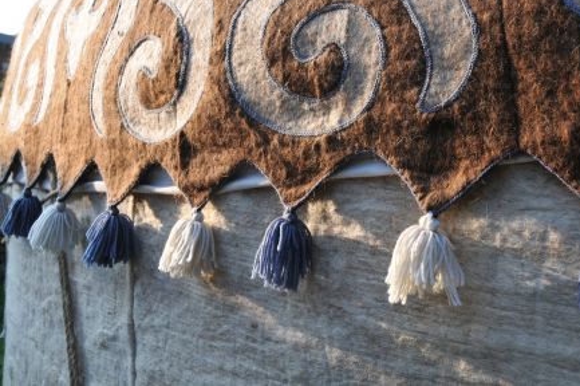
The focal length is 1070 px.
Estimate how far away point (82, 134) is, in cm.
163.8
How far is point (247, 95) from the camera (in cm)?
136.8
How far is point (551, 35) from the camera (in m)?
1.17
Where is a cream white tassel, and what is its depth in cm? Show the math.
Pixel: (423, 264)
Edges: (421, 296), (427, 213)
Size in pixels = sqrt((427 - 421)^2 + (296 - 213)^2) = 83 px
True size ≈ 9.3 cm
Depth = focal length * true size / size in pixels = 1070 * 9.3 / 83 = 119.9 cm
